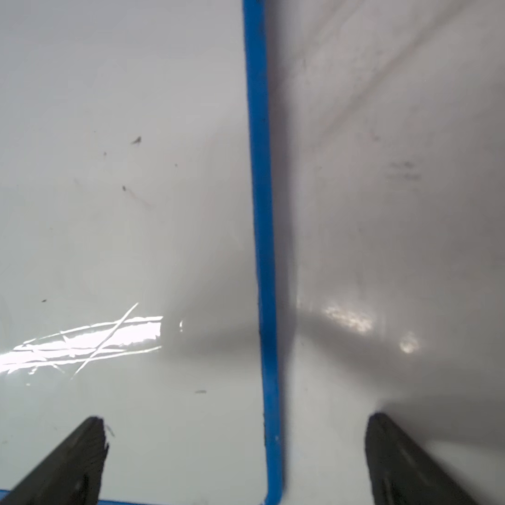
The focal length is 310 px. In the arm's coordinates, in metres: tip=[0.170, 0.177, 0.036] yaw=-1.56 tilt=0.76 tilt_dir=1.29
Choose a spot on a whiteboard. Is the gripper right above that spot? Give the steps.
Whiteboard: pixel (37, 281)
Going straight down, the gripper lands at: (292, 393)
Offset right in the picture ≈ -0.089 m
Offset up in the picture ≈ 0.035 m
Picture right, in the arm's axes = (cos(yaw), sin(yaw)) = (cos(-1.56), sin(-1.56)) = (0.011, -1.000)
Picture up, in the arm's axes = (-sin(yaw), cos(yaw)) = (1.000, 0.011)
Move = offset right · picture right + offset up · picture up = -0.089 · (0.011, -1.000) + 0.035 · (1.000, 0.011) = (0.034, 0.089) m
Target = tip + move = (0.170, 0.177) + (0.034, 0.089) = (0.204, 0.266) m
Distance to move = √(0.034² + 0.089²) = 0.095 m
Lined up (within 0.02 m)? 0.095 ≥ 0.02, so no
